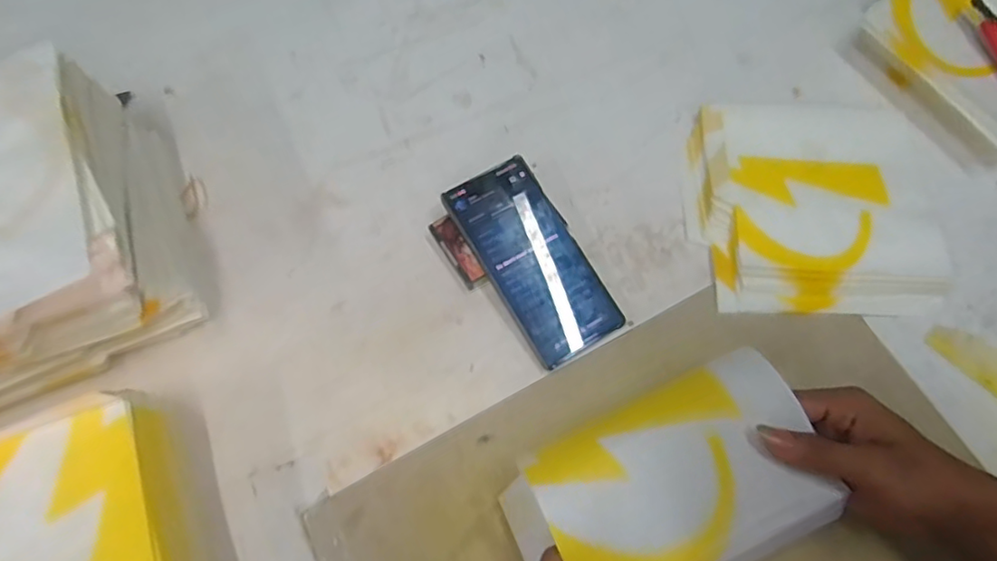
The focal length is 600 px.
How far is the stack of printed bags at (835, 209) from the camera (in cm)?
51.8
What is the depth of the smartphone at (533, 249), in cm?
47.2
